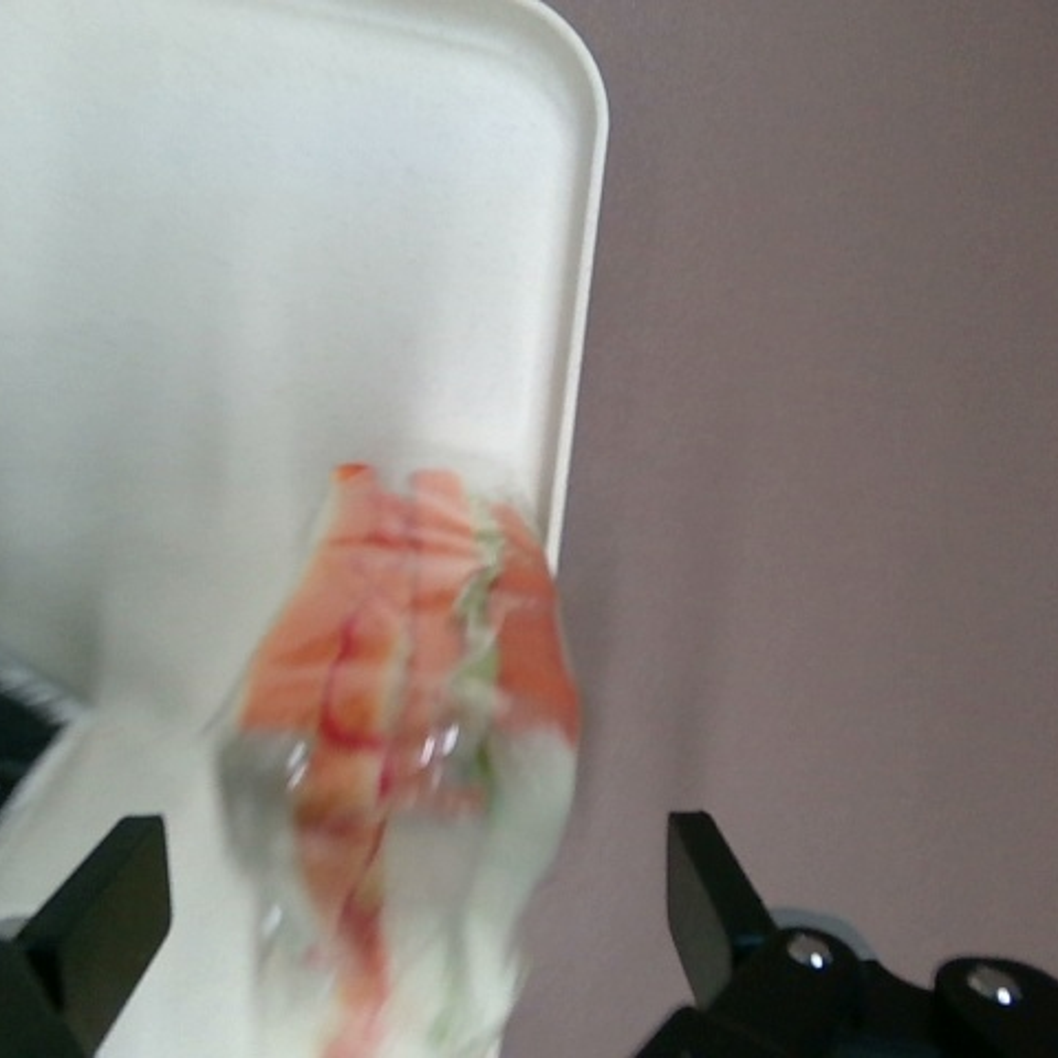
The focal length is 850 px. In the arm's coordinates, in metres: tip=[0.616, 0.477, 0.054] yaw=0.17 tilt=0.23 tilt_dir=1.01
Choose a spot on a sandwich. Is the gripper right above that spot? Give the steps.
Sandwich: pixel (406, 686)
Spot straight below the gripper: (426, 822)
Error right in the picture ≈ -0.003 m
Error up in the picture ≈ 0.024 m
Picture right, in the arm's axes = (cos(yaw), sin(yaw)) = (cos(0.17), sin(0.17)) = (0.986, 0.169)
Picture up, in the arm's axes = (-sin(yaw), cos(yaw)) = (-0.169, 0.986)
Move = error right × picture right + error up × picture up = -0.003 × (0.986, 0.169) + 0.024 × (-0.169, 0.986) = (-0.007, 0.023) m
New position = tip + move = (0.616, 0.477) + (-0.007, 0.023) = (0.609, 0.500) m
Distance to move = √((-0.007)² + 0.023²) = 0.024 m
Lined up (within 0.02 m)? 0.024 ≥ 0.02, so no
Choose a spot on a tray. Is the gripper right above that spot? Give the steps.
Tray: pixel (208, 265)
Spot straight below the gripper: (426, 822)
Error right in the picture ≈ -0.047 m
Error up in the picture ≈ 0.123 m
Picture right, in the arm's axes = (cos(yaw), sin(yaw)) = (cos(0.17), sin(0.17)) = (0.986, 0.169)
Picture up, in the arm's axes = (-sin(yaw), cos(yaw)) = (-0.169, 0.986)
Move = error right × picture right + error up × picture up = -0.047 × (0.986, 0.169) + 0.123 × (-0.169, 0.986) = (-0.067, 0.113) m
New position = tip + move = (0.616, 0.477) + (-0.067, 0.113) = (0.549, 0.590) m
Distance to move = √((-0.067)² + 0.113²) = 0.131 m
Lined up (within 0.02 m)? 0.131 ≥ 0.02, so no
